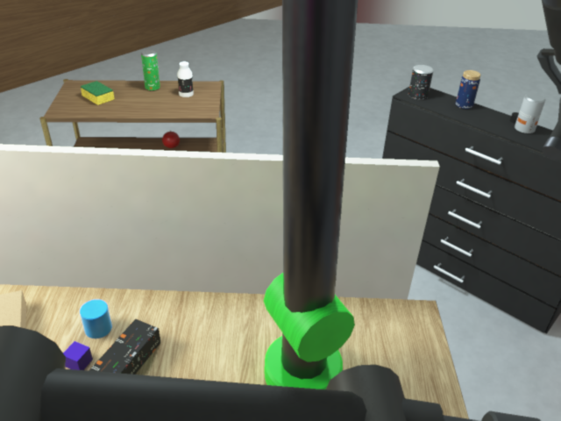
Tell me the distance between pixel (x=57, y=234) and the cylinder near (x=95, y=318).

35.6 centimeters

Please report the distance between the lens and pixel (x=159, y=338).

89.3 centimeters

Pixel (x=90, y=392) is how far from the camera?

44.9 centimeters

